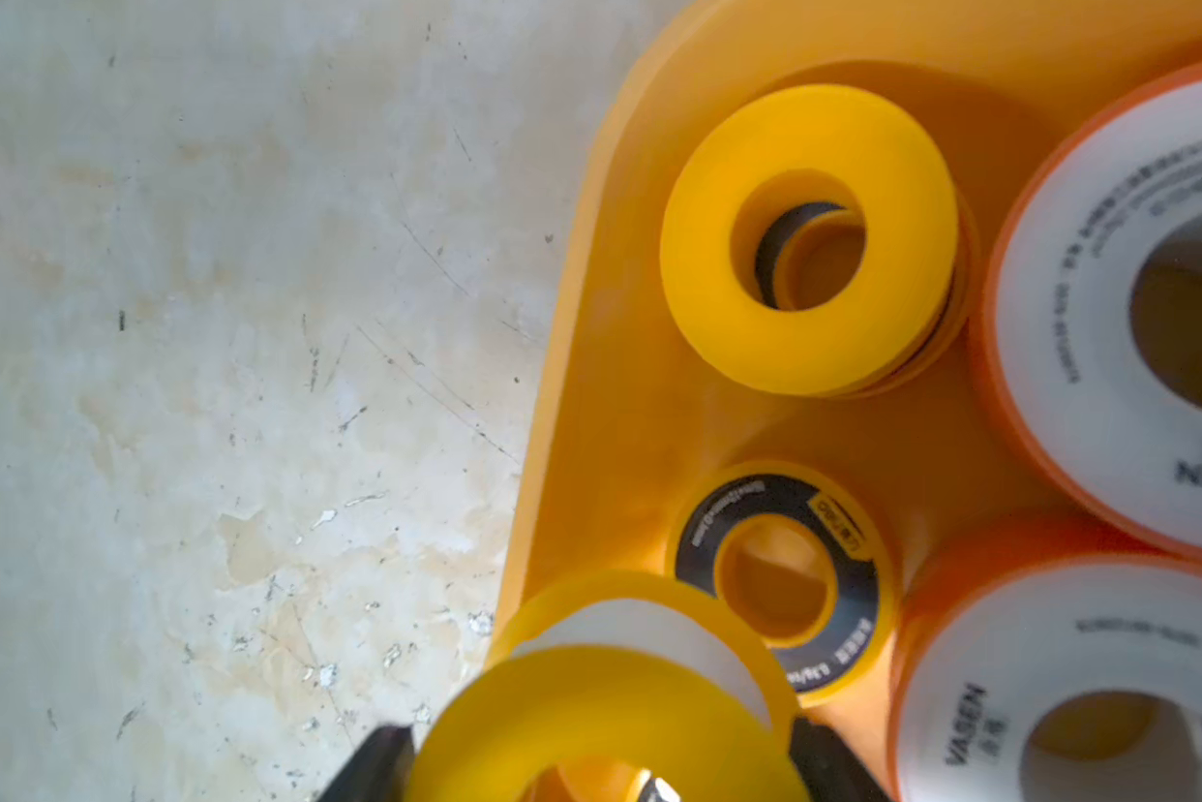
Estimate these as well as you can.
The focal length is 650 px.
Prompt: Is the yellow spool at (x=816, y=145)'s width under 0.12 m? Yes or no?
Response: yes

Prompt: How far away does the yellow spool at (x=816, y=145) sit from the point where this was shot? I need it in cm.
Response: approximately 12.9 cm

